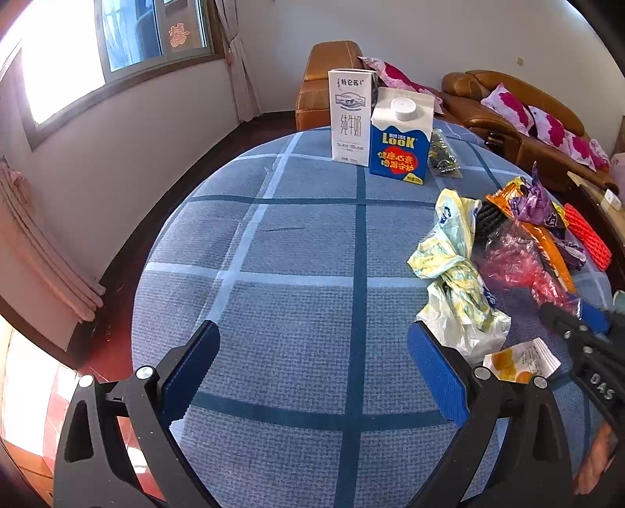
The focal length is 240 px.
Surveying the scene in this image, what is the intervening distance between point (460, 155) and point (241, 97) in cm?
228.7

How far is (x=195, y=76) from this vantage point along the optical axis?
130.0 centimetres

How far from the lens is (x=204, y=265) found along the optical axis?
19.9 cm

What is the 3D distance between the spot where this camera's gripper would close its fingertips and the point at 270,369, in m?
0.047

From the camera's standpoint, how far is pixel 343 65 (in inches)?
36.83

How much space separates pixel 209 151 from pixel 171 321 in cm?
194.6

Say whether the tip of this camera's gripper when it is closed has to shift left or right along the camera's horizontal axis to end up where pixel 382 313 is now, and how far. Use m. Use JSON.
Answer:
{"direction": "right", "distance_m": 0.050}

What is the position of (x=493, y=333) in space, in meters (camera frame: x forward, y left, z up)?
(0.119, -0.117, -0.049)

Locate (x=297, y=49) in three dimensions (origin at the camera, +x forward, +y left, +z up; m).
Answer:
(1.661, 0.151, 1.978)

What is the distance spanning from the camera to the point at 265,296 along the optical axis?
7.11 inches

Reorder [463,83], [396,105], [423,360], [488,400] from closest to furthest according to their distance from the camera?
[488,400], [423,360], [396,105], [463,83]

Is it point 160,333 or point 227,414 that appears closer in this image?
point 227,414

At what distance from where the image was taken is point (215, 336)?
105 mm

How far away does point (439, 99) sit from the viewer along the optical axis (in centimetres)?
149.3

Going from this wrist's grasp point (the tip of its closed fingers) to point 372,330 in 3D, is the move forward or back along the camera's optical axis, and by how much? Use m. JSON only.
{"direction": "forward", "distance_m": 0.027}

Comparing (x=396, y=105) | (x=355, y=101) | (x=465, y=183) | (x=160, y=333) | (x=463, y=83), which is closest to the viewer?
(x=160, y=333)

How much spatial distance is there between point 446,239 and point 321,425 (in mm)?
149

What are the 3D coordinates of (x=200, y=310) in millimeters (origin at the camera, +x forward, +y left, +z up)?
(169, 87, -41)

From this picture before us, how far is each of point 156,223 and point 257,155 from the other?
50.93 inches

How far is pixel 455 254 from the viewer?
148 millimetres

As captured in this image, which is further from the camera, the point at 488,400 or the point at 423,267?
the point at 423,267

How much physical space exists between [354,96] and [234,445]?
0.344 m

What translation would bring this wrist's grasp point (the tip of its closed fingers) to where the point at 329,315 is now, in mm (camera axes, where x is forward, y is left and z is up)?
(37, -12, -7)

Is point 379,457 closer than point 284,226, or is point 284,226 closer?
point 379,457

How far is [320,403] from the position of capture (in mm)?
125

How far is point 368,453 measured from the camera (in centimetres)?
10.0

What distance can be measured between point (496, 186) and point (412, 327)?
30.0cm
